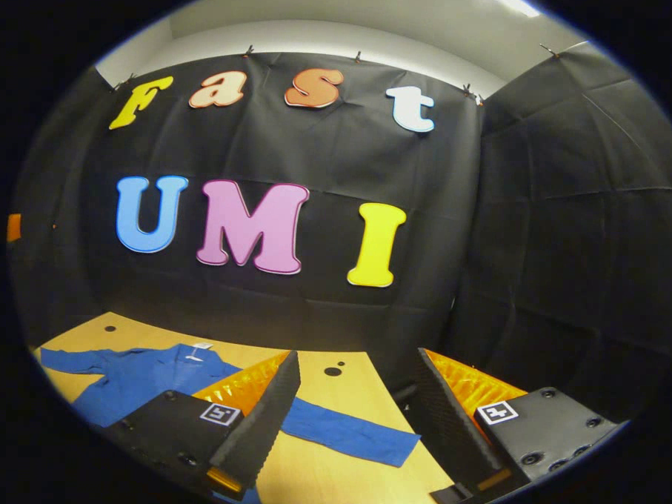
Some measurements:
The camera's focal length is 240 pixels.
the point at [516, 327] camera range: 51 cm
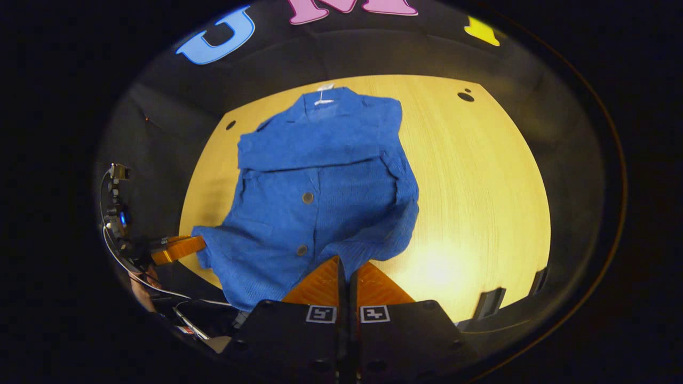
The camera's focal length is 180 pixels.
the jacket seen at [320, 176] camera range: 31 cm
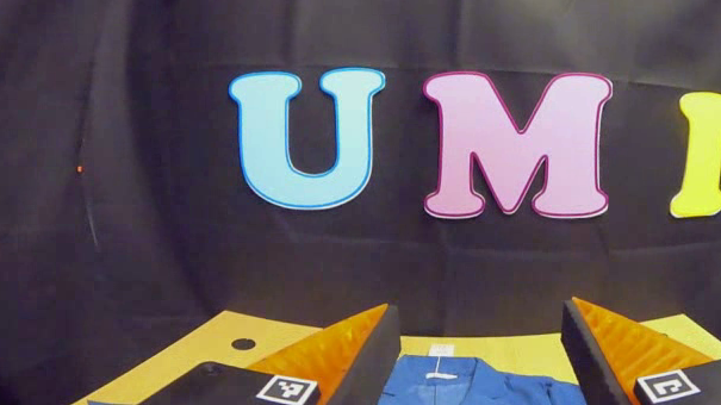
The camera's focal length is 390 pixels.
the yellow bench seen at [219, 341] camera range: 79 cm
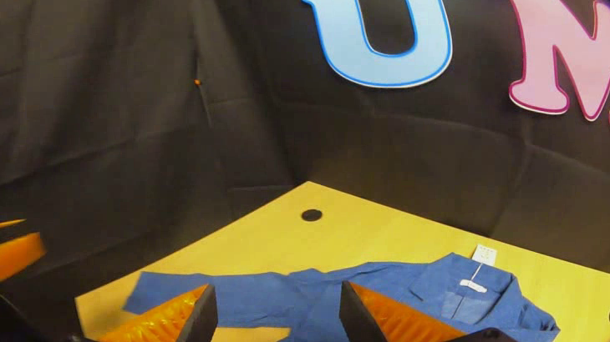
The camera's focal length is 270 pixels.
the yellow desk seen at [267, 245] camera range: 56 cm
